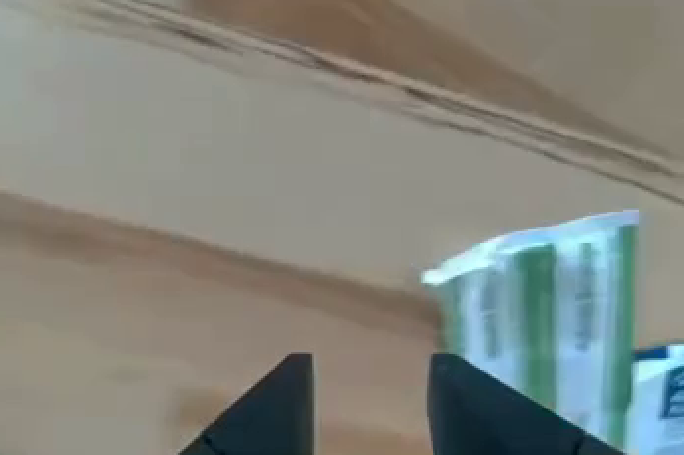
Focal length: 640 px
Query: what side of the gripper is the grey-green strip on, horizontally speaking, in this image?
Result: right
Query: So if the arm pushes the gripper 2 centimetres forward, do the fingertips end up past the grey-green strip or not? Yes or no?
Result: no
